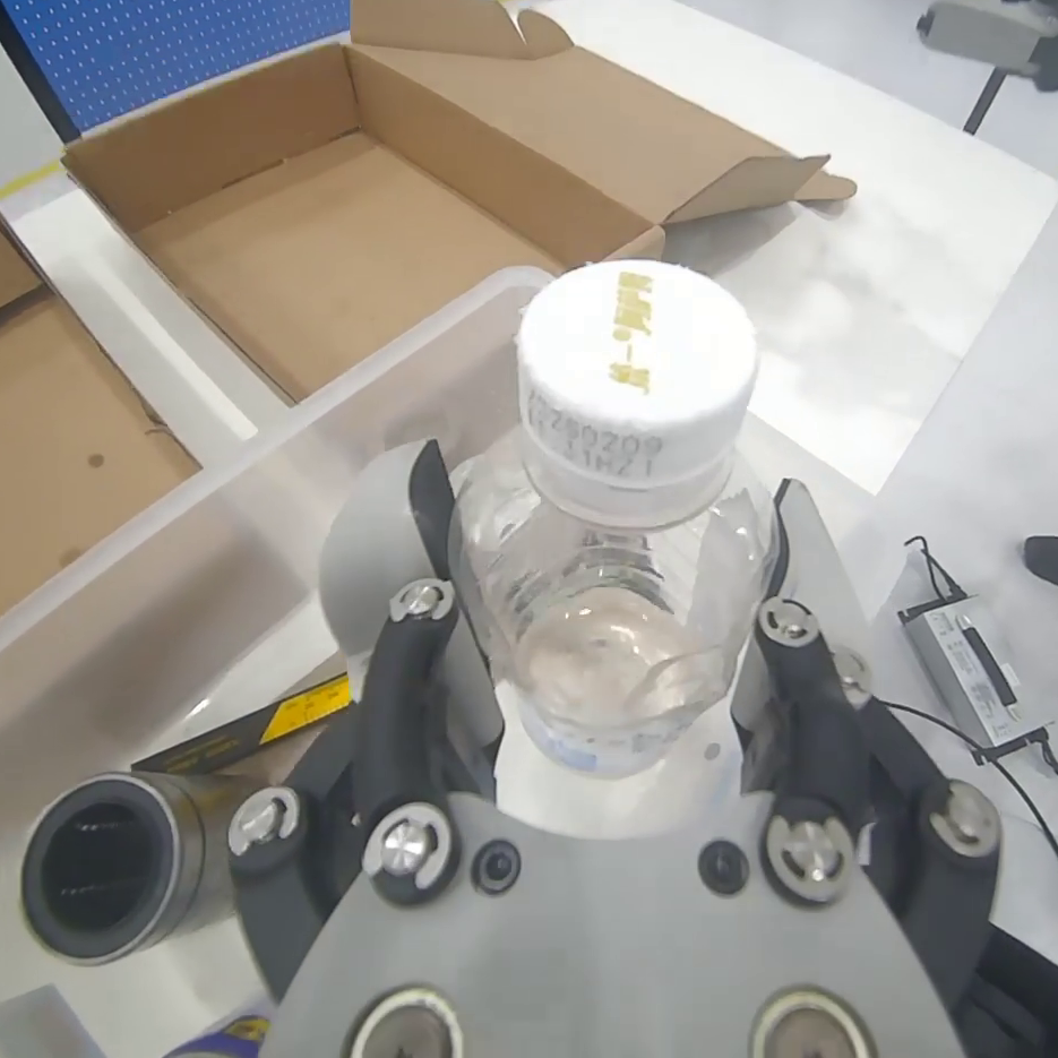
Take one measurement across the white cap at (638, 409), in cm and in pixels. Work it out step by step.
Actual span: about 4.3 cm
Edges: (638, 260), (638, 526)
Apparent span = 526 - 260 = 266 px
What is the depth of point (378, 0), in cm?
40.5
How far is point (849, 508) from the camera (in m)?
0.20
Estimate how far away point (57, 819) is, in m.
0.14
